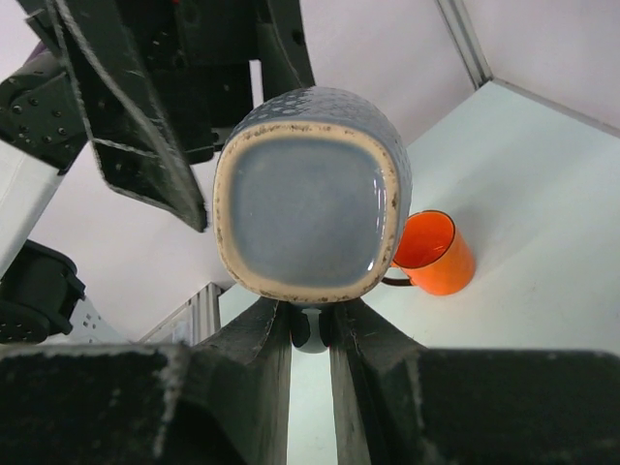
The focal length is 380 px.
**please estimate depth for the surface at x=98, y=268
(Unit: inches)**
Depth: 31.8 inches.

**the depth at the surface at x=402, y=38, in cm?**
Roughly 66.7 centimetres.

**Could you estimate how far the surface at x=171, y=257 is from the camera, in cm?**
It's roughly 83.1 centimetres from the lens.

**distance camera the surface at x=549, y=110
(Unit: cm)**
Approximately 57.4 centimetres.

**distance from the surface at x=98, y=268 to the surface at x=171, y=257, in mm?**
About 154 millimetres.

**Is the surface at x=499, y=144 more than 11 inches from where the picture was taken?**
yes

